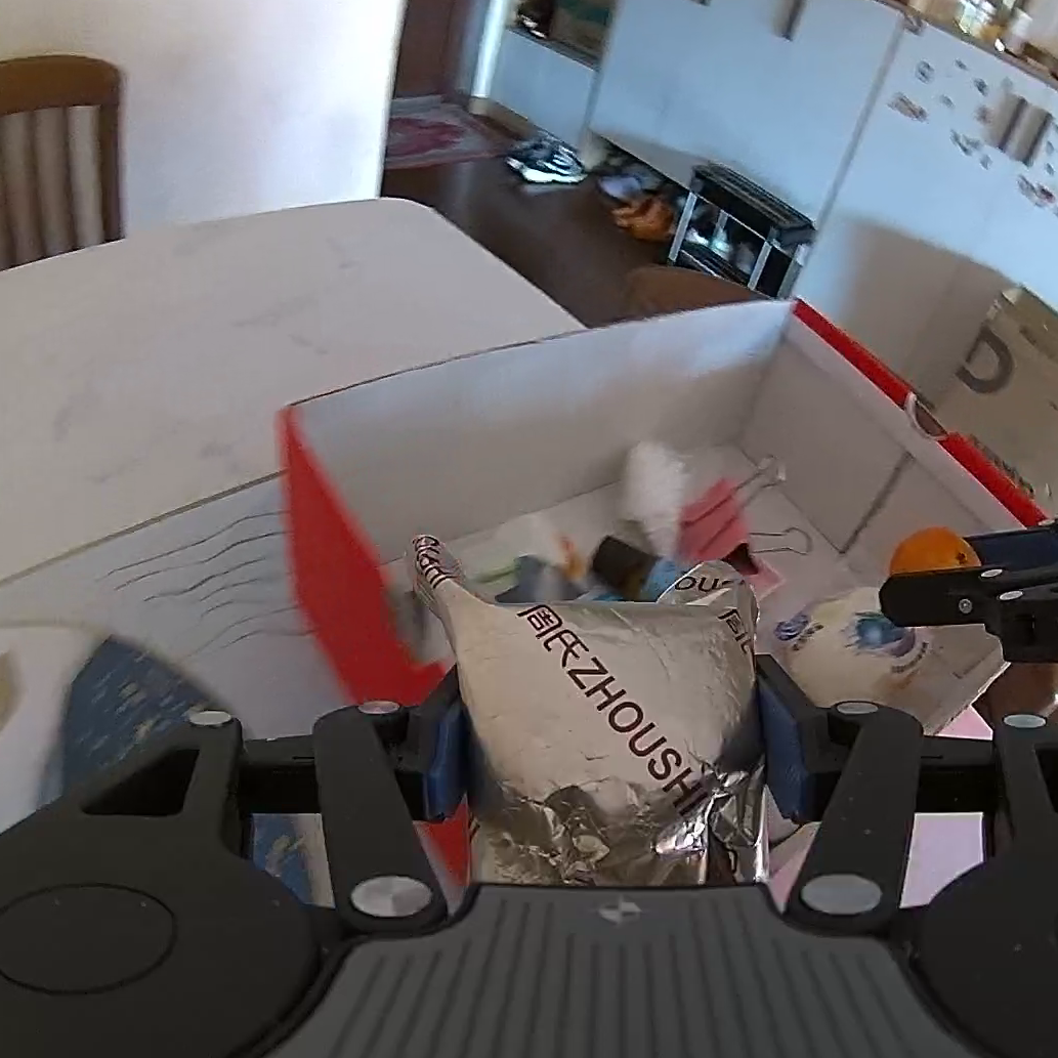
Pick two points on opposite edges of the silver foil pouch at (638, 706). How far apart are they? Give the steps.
Actual size ≈ 4.5 cm
Endpoints: (469, 713), (754, 702)
Size in the image = √((754 - 469)² + (713 - 702)²) = 285 px
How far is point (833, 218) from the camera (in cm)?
192.4
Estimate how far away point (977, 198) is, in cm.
162.5
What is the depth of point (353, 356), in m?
0.452
